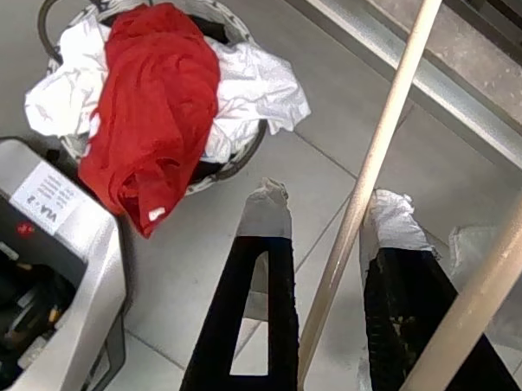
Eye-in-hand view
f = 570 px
[request] How wide is the red garment from the gripper's point of view in cm? Number only.
[reply] 19.5
[request] The length of the red garment is what in cm? Number only.
[reply] 38.2
